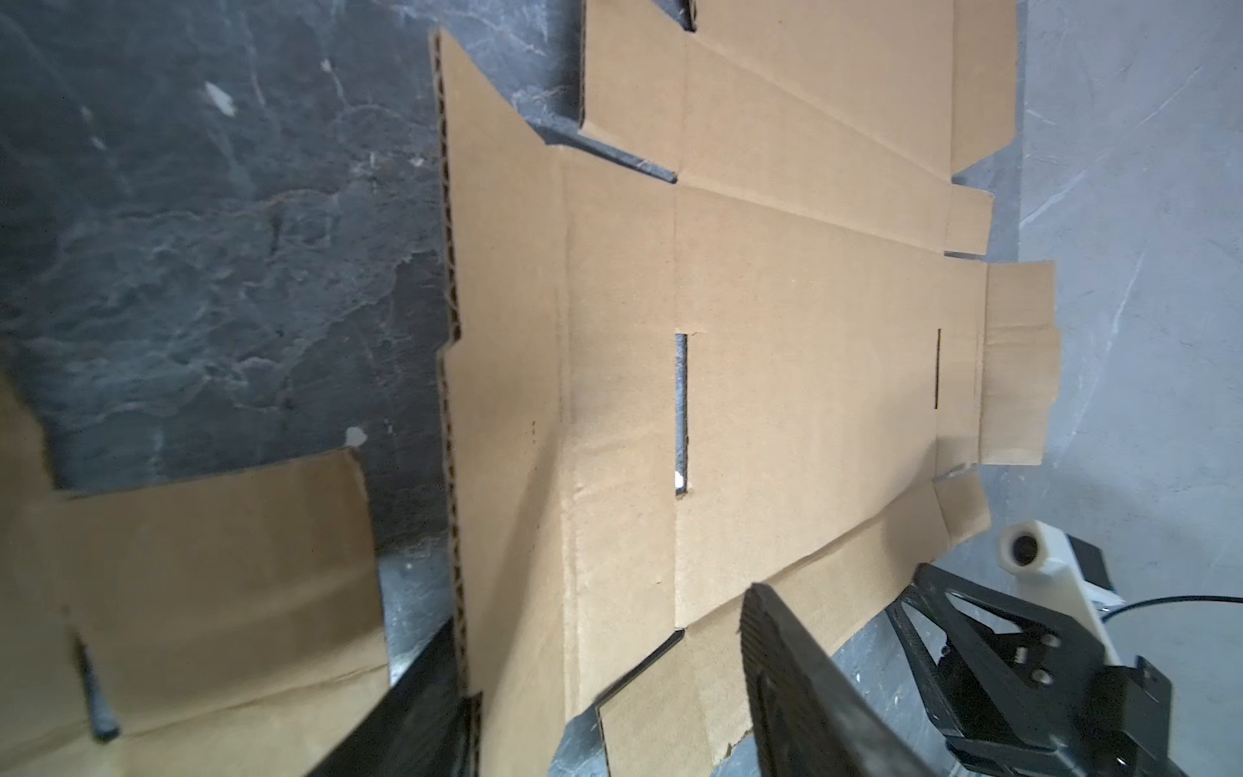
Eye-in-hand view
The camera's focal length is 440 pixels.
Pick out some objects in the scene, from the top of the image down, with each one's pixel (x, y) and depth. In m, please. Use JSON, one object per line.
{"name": "flattened brown cardboard box", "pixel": [772, 361], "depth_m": 0.196}
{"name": "flattened brown cardboard box", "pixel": [232, 624], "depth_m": 0.092}

